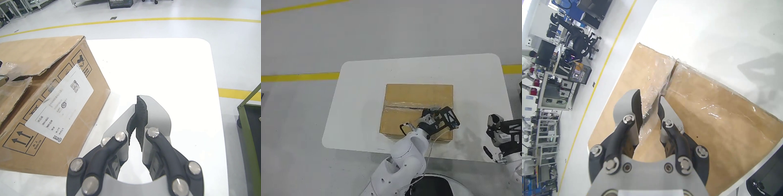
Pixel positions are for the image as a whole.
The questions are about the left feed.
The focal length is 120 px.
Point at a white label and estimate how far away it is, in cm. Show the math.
Position in the image: (60, 102)
Edge pixels: (41, 134), (86, 79)
Apparent size = √((86 - 41)² + (134 - 79)²) = 71 px
Real size ≈ 12.7 cm
Depth = focal length · real size / apparent size = 120 · 12.7 / 71 = 21.5 cm
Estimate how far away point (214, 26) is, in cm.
157.4
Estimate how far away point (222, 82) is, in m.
1.050
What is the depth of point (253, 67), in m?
1.089
